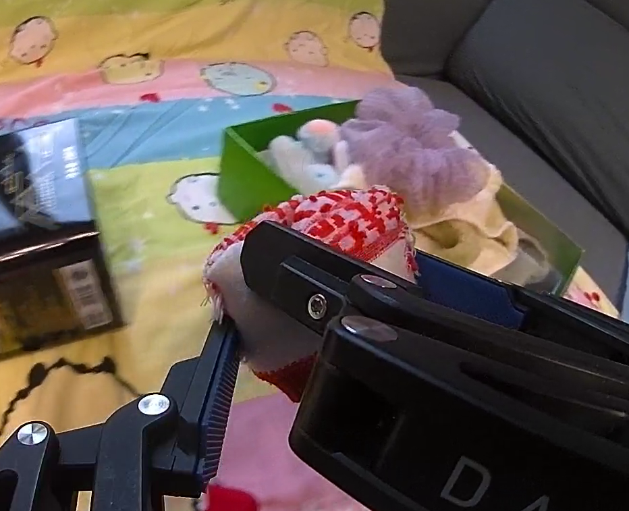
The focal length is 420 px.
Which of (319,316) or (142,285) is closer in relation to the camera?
(319,316)

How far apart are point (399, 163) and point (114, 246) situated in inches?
8.53

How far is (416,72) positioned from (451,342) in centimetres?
85.6

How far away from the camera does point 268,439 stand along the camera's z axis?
0.223 meters

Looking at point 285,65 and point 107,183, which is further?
point 285,65

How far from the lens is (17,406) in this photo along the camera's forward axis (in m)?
0.188

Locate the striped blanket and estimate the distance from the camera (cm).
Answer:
(97, 28), 45.0 cm

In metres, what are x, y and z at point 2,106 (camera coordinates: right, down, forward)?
(-0.345, -0.157, 0.343)

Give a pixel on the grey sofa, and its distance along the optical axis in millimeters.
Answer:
(569, 82), 623 millimeters

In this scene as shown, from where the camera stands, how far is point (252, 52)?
568mm

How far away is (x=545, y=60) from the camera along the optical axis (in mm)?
651

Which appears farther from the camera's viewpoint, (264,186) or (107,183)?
(107,183)

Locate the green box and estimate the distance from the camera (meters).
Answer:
[245, 176], 0.301 meters

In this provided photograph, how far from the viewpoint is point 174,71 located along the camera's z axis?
48.2 centimetres

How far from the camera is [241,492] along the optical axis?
19.5 centimetres

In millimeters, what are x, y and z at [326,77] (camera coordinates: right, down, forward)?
(20, -265, 581)

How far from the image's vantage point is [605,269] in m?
0.477

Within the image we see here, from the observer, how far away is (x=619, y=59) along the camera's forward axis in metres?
0.574

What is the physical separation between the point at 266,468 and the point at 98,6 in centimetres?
57.4

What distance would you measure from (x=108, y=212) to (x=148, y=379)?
5.91 inches

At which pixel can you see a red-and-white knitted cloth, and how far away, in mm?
(353, 223), 116 mm
